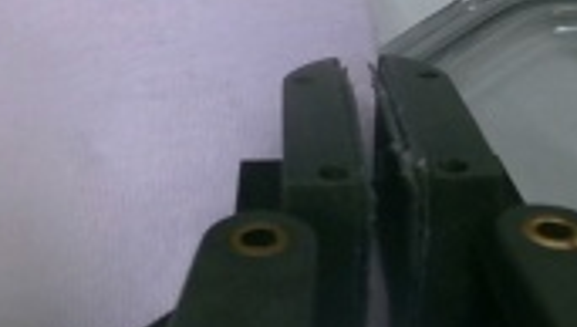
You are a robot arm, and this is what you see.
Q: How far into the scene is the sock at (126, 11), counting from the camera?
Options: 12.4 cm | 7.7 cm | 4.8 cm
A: 12.4 cm
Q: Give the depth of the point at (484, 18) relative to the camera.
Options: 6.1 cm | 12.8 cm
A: 12.8 cm
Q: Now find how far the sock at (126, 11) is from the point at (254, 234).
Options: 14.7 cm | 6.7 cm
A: 6.7 cm
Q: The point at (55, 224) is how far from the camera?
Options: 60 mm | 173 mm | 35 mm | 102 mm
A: 102 mm
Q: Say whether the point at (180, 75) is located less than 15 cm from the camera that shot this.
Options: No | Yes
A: Yes
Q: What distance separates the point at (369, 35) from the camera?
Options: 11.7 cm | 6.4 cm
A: 11.7 cm
